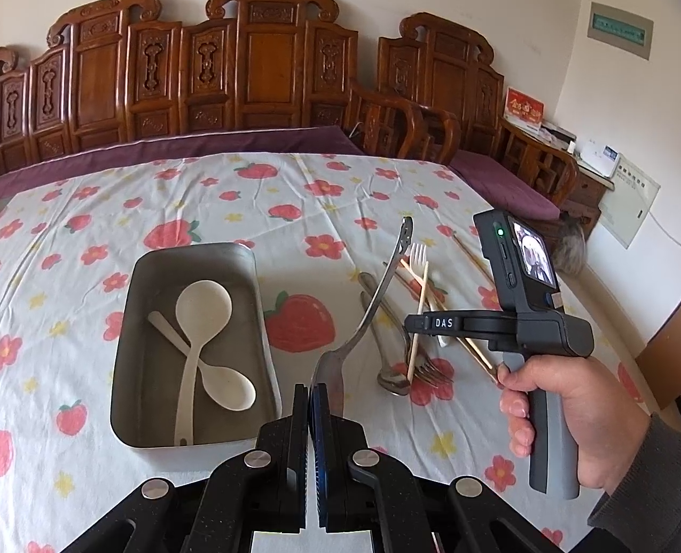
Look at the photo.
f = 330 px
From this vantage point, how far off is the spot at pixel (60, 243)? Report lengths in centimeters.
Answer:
36.1
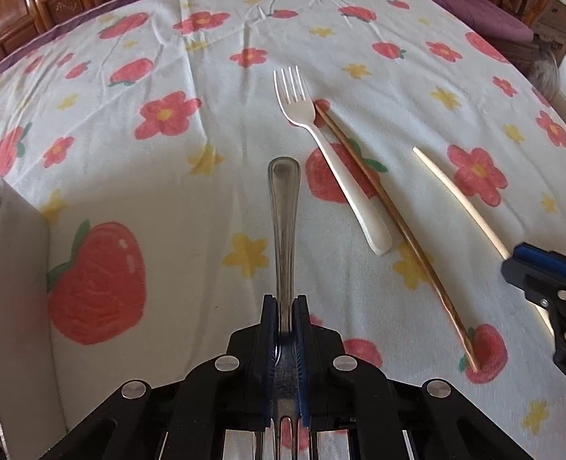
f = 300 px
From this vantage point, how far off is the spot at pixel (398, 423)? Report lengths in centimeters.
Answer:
5.4
